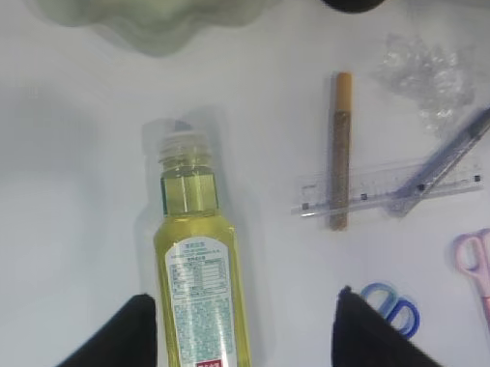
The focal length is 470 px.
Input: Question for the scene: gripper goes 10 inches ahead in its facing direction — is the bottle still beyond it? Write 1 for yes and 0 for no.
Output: 0
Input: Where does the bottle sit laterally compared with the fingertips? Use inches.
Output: left 1.0 inches
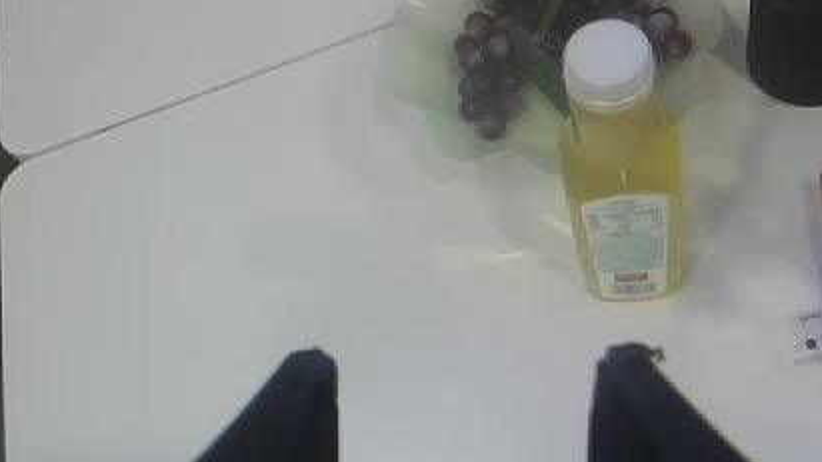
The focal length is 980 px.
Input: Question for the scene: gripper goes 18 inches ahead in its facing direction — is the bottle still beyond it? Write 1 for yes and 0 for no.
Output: 0
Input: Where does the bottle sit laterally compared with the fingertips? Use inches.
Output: right 3.2 inches
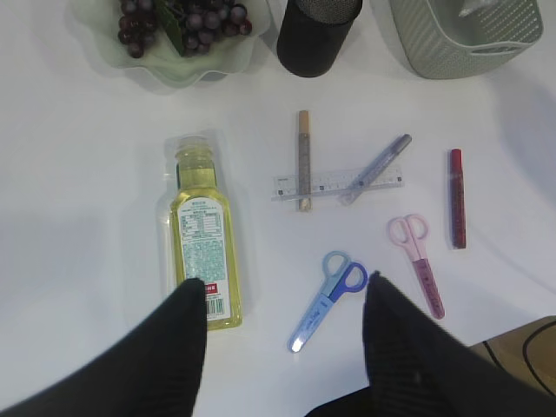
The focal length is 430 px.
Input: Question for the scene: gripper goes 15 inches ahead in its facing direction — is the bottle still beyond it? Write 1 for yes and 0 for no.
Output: 0
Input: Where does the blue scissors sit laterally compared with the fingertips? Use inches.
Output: right 2.1 inches
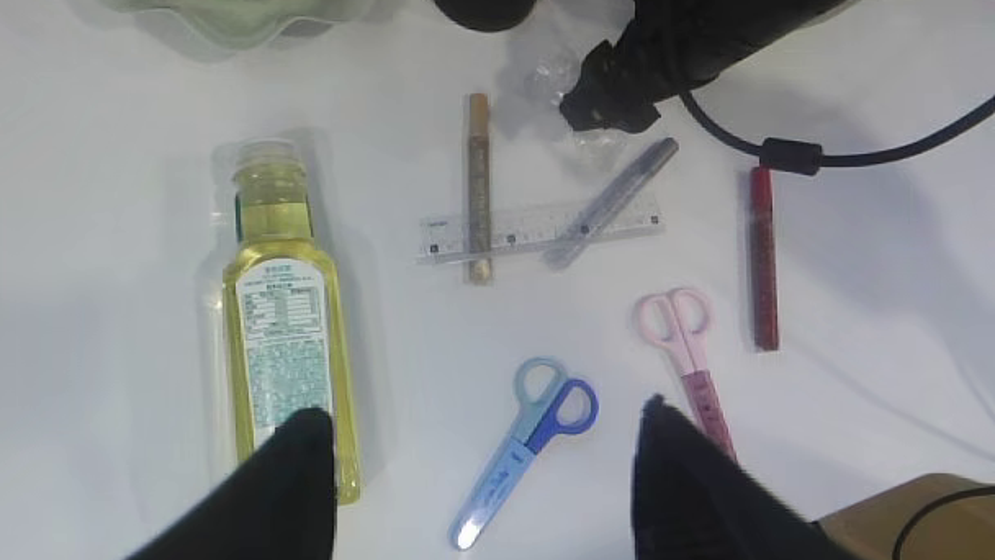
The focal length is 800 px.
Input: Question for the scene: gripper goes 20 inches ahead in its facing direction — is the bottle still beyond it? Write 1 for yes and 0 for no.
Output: 0
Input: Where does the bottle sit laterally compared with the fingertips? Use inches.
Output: left 3.9 inches
